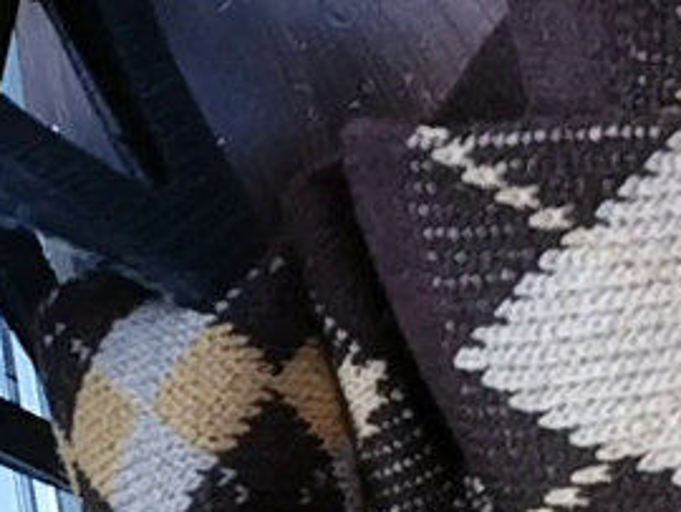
- Give an estimate of the distance between the spot at pixel 528,245 and the spot at pixel 271,414.
A. 0.053m
B. 0.034m
- B. 0.034m
- Give an estimate of the distance between the spot at pixel 281,258 and the spot at pixel 639,351.
A. 0.049m
B. 0.102m
- A. 0.049m
- Give an estimate of the distance between the spot at pixel 624,510 and the spot at pixel 11,427.
A. 0.022m
B. 0.107m
C. 0.049m
- B. 0.107m
- Please report the distance between the lens and the spot at pixel 528,245.
A. 0.522m
B. 0.143m
C. 0.274m
D. 0.075m
- D. 0.075m
